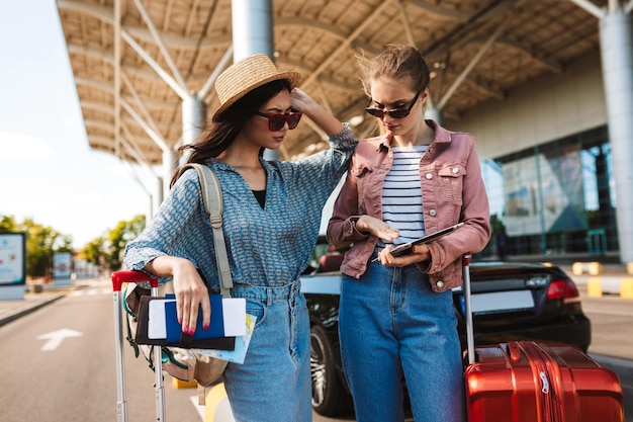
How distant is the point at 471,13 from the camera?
22938 millimetres

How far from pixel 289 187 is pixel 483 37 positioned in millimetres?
26326

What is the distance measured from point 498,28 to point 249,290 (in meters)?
25.9

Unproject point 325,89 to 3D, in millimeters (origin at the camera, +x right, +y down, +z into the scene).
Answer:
(515, -7264, 32312)

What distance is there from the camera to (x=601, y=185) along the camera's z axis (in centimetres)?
2983

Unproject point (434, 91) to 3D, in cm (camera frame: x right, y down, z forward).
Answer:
(647, -656, 2966)

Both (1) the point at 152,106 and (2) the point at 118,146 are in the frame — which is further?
(2) the point at 118,146

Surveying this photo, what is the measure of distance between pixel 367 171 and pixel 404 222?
269 millimetres

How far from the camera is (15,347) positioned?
9.09 meters

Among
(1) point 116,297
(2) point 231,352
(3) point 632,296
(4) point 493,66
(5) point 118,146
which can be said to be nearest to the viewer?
(2) point 231,352

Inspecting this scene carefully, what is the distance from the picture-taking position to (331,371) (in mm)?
4027

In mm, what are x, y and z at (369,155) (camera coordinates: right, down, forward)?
(221, -232, 2248)

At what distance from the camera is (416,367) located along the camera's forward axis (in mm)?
1962

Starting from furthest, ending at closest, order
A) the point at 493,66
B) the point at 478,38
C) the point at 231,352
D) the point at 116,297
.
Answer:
1. the point at 493,66
2. the point at 478,38
3. the point at 116,297
4. the point at 231,352

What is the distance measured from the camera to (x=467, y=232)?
6.51 ft

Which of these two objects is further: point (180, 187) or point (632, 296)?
point (632, 296)

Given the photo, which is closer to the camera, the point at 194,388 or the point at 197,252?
the point at 197,252

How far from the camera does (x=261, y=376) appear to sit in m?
1.79

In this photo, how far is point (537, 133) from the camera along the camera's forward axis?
3425 centimetres

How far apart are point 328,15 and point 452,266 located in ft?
74.8

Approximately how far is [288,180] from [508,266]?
8.35ft

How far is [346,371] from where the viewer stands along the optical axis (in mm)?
2199

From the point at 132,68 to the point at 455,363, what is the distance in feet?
90.2
